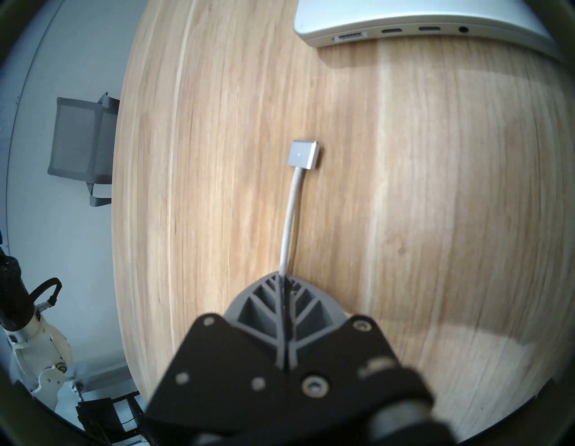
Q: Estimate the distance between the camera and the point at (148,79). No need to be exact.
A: 270 millimeters
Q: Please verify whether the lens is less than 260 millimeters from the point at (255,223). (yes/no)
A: Yes
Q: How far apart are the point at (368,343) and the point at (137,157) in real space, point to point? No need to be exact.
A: 345 millimeters
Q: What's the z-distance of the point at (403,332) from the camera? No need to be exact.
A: 82 millimeters
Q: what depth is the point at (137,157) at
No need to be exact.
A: 285 millimeters
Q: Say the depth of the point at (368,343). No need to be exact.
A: 64 millimeters
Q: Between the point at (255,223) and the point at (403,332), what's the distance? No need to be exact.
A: 94 millimeters
